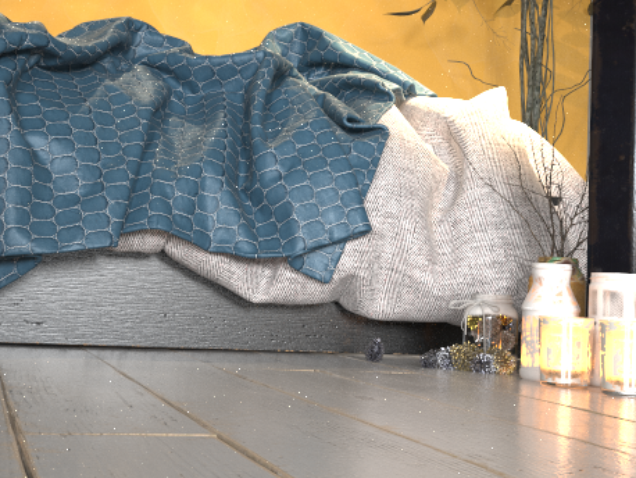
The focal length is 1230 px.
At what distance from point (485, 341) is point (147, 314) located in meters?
0.61

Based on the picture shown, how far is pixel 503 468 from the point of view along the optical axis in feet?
2.98

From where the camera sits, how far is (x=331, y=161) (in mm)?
2217

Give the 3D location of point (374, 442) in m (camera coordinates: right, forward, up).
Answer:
(0.05, 1.03, -0.16)

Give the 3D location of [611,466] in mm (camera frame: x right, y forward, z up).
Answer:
(222, 939, -170)

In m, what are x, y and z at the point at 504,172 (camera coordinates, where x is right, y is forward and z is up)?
(0.36, 2.37, 0.13)

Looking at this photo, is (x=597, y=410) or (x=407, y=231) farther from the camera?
(x=407, y=231)

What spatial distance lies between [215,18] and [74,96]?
7.67ft

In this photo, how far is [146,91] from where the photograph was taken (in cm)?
231

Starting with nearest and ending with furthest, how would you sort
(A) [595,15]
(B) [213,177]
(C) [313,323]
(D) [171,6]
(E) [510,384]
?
(E) [510,384]
(A) [595,15]
(B) [213,177]
(C) [313,323]
(D) [171,6]

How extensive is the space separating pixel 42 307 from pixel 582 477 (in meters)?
1.50

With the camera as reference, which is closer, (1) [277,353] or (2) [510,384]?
(2) [510,384]

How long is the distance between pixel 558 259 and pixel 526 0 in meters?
2.43

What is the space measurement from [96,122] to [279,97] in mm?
367

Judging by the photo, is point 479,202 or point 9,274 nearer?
point 9,274

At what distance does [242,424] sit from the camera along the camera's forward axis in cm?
113

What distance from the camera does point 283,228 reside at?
218cm

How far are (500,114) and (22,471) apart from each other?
1817 millimetres

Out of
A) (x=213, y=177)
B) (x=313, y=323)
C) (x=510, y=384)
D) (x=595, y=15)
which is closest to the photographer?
(x=510, y=384)

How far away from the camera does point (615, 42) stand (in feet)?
6.44

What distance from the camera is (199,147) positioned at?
88.1 inches

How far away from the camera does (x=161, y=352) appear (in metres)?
2.22

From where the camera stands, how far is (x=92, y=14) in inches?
173
